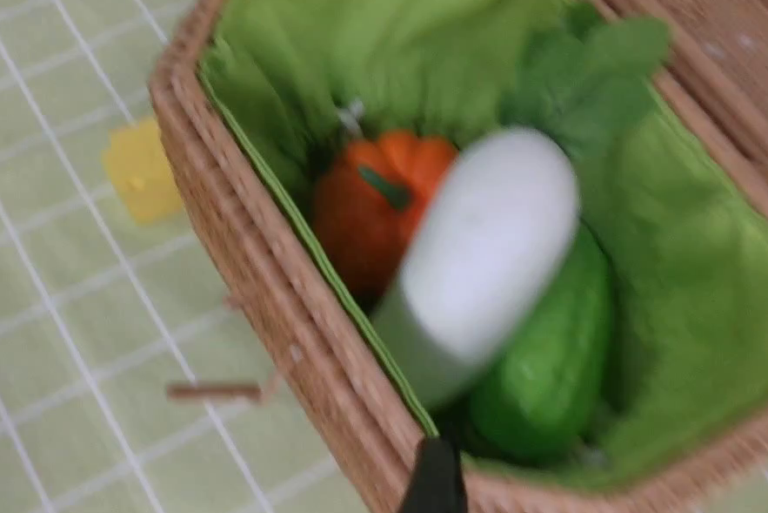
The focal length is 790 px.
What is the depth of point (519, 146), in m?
0.28
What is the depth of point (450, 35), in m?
0.35
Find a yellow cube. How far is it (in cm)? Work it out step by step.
Location: (136, 161)
Opposite edges: (125, 127), (154, 220)
Apparent span = sqrt((154 - 125)^2 + (220 - 127)^2) = 97 px
Actual span ≈ 4.7 cm
Depth = focal length * actual span / apparent span = 790 * 4.7 / 97 = 38.3 cm
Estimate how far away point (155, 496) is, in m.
0.35
